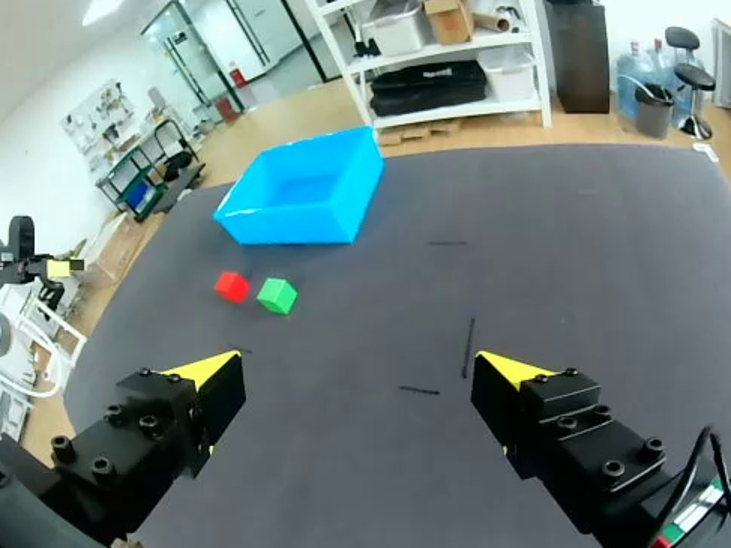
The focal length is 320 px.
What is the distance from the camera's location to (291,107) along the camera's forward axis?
3065 millimetres

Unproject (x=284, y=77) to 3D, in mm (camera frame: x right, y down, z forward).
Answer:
(-1031, -2440, 3339)

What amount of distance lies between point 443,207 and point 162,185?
374.8 centimetres

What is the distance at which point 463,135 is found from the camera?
1659 millimetres

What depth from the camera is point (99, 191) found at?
292.5 centimetres

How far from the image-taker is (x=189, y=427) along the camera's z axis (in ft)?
0.23

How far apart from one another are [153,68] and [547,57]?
4.97 metres

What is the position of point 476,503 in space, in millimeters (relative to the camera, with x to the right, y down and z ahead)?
(82, 177, 184)

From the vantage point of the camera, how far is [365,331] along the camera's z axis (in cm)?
32.0

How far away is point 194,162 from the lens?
310.7 cm

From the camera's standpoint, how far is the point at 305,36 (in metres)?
2.86

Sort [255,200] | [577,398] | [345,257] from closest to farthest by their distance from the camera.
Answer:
[577,398]
[345,257]
[255,200]

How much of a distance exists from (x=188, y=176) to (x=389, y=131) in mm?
2101

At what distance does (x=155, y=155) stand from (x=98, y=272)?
1.70 meters

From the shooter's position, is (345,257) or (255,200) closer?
(345,257)

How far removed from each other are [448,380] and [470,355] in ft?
0.10

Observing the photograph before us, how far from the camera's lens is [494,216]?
338mm

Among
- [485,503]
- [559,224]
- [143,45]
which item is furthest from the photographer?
[143,45]

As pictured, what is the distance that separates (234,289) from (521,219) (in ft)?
1.21

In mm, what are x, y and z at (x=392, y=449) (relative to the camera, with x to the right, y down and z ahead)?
(22, 148, 237)

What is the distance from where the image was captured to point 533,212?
320 millimetres

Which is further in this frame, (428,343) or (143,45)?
(143,45)
